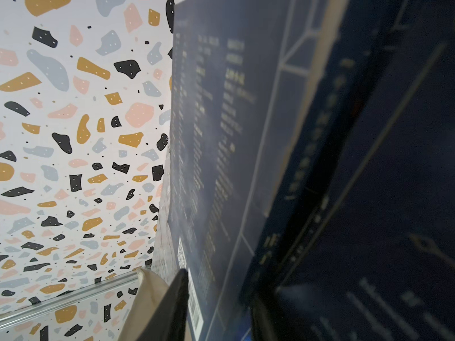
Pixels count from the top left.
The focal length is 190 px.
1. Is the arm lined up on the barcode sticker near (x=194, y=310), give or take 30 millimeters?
no
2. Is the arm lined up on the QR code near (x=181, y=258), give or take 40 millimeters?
no
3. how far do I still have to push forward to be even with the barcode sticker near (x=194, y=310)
16 millimeters
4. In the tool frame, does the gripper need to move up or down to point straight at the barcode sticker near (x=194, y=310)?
down
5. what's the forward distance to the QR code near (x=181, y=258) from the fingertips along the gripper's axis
48 millimeters
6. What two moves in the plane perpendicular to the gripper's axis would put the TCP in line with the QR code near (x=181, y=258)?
left: 32 millimeters and down: 44 millimeters
